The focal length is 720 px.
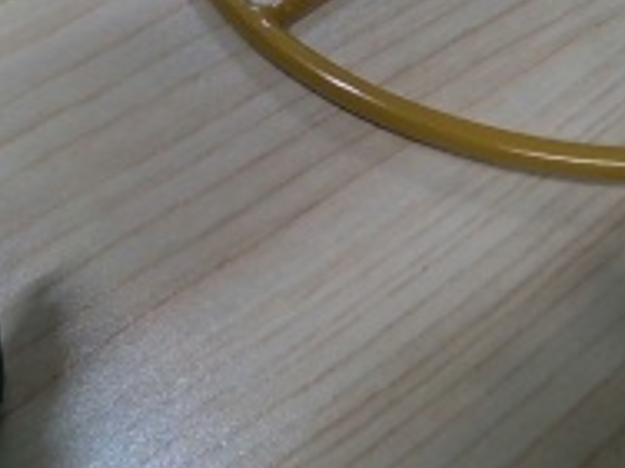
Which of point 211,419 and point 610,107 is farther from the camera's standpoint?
point 610,107

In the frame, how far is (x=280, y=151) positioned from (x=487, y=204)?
1.27 inches

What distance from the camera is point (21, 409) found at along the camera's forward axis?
95 mm

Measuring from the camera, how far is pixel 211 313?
101 millimetres

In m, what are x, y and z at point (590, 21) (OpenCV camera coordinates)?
(0.047, -0.036, 0.124)

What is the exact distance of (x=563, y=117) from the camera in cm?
11.6

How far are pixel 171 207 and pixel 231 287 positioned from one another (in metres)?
0.016

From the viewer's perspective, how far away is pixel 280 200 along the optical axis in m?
0.108

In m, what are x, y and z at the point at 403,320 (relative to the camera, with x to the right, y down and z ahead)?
(0.013, 0.012, 0.102)

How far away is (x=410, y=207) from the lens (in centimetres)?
10.9

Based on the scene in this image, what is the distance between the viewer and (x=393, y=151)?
11.2 cm

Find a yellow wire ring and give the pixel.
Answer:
(497, 137)

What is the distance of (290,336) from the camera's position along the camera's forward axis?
10.1 centimetres

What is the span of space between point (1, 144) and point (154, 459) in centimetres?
5.4

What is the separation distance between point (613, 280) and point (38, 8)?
102mm

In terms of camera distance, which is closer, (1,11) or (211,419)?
(211,419)

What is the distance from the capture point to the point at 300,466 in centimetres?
9.4
